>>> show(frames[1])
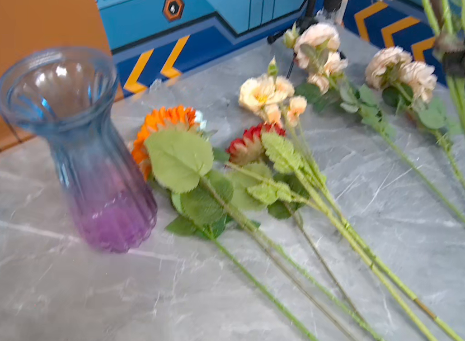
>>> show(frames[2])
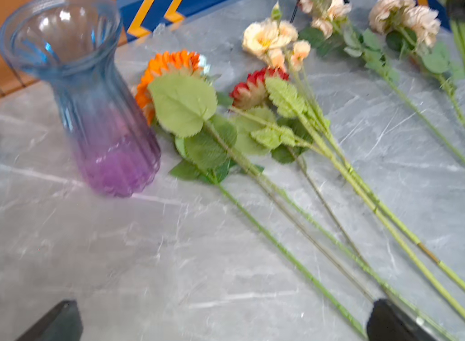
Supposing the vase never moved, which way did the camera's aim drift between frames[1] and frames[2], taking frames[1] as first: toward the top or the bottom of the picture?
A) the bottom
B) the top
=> A
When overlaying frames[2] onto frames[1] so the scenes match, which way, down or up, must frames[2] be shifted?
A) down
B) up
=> A
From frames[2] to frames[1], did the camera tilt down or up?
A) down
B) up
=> B
